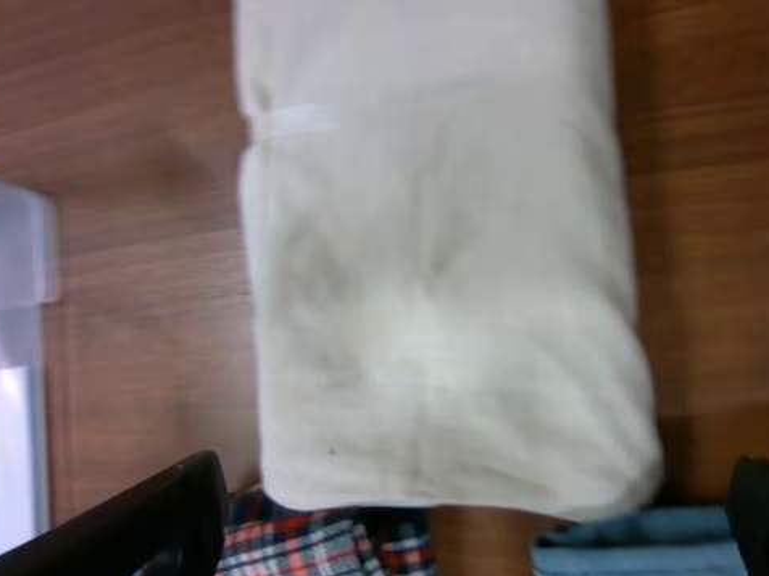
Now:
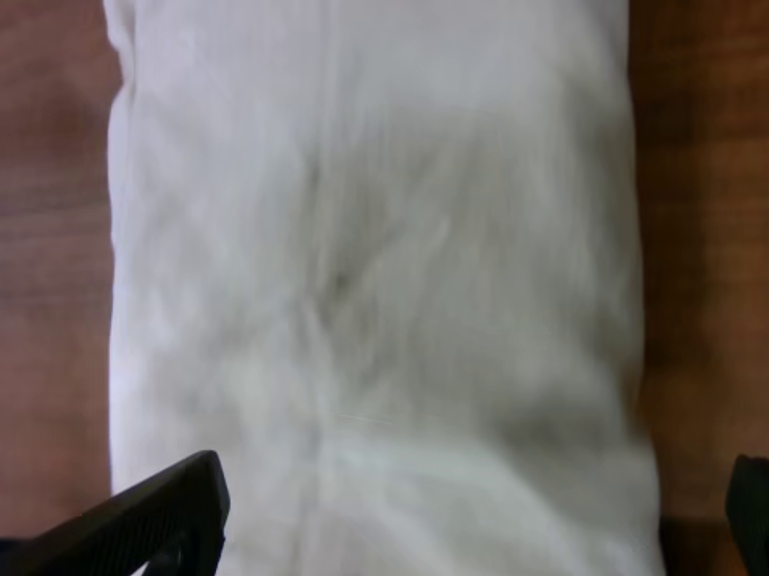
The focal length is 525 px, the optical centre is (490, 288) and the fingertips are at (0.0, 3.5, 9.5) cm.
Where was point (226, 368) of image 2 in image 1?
[350, 333]
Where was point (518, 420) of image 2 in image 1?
[562, 345]
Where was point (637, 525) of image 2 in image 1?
[642, 409]
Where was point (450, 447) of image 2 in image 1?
[517, 369]
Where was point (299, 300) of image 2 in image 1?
[408, 280]
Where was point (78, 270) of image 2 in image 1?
[183, 285]
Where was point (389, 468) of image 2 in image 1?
[476, 389]
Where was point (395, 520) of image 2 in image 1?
[483, 423]
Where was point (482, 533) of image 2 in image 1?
[544, 423]
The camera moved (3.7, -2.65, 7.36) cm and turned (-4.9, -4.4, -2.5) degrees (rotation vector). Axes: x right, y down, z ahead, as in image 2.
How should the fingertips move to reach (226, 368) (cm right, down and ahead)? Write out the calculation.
Same point in image 1: (350, 333)
Lens distortion: small
With the camera's turn undone = (350, 333) rotated by (4.9, 4.4, 2.5) degrees = (392, 282)
Disparity in x = 392 − 226 = 166 px
Pixels from centre = 392 − 490 = -98 px
Depth = (focal length × move right − pixels from centre × move ahead) ÷ disparity = (525 × 3.7 − (-98) × 7.36) ÷ 166 = (1942.5 − (-721.28)) ÷ 166 = 2663.78 ÷ 166 = 16.0 cm
Right of the camera = (x − centre x) × depth ÷ focal length = (226 − 490) × 16.0 ÷ 525 = -8.0 cm
Down from the camera = (y − centre y) × depth ÷ focal length = (368 − 288) × 16.0 ÷ 525 = 2.4 cm
Offset = (right, down, depth) − fingertips = (-8.0, 2.4, 16.0) − (0.0, 3.5, 9.5) = (-8.0, -1.1, 6.5) cm
Would closing now pinch that exact spot? no
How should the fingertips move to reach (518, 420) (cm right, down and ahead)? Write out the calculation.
Same point in image 1: (562, 345)
Lens distortion: small
With the camera's turn undone = (562, 345) rotated by (4.9, 4.4, 2.5) degrees = (601, 304)
Disparity in y = 304 − 420 = -116 px
Pixels from centre = 304 − 288 = 16 px
Depth = (focal length × move down − pixels from centre × move ahead) ÷ disparity = (525 × (-2.65) − 16 × 7.36) ÷ (-116) = (-1391.25 − 117.76) ÷ (-116) = -1509.01 ÷ (-116) = 13.0 cm
Right of the camera = (x − centre x) × depth ÷ focal length = (518 − 490) × 13.0 ÷ 525 = 0.7 cm
Down from the camera = (y − centre y) × depth ÷ focal length = (420 − 288) × 13.0 ÷ 525 = 3.3 cm
Offset = (right, down, depth) − fingertips = (0.7, 3.3, 13.0) − (0.0, 3.5, 9.5) = (0.7, -0.2, 3.5) cm
Would closing now pinch that exact spot? no
